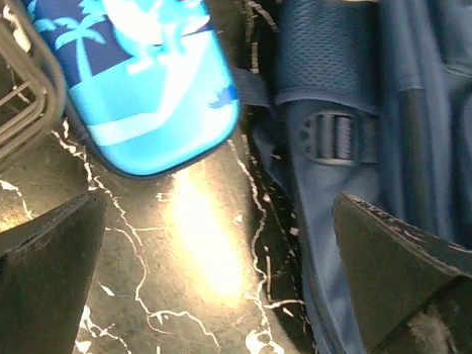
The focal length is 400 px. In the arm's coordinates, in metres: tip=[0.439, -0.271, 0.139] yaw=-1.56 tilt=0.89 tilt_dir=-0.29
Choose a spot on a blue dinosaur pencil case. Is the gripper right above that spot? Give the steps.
Blue dinosaur pencil case: at (125, 34)
Spot straight below the gripper: (167, 176)
Gap right in the picture ≈ -0.026 m
Gap up in the picture ≈ 0.079 m
Picture right, in the arm's axes = (cos(yaw), sin(yaw)) = (cos(-1.56), sin(-1.56)) = (0.011, -1.000)
Picture up, in the arm's axes = (-sin(yaw), cos(yaw)) = (1.000, 0.011)
Move = gap right · picture right + gap up · picture up = -0.026 · (0.011, -1.000) + 0.079 · (1.000, 0.011) = (0.079, 0.027) m
Target = tip + move = (0.439, -0.271) + (0.079, 0.027) = (0.518, -0.244) m
Length of the move = √(0.079² + 0.027²) = 0.083 m
Lined up (within 0.02 m)? 0.083 ≥ 0.02, so no
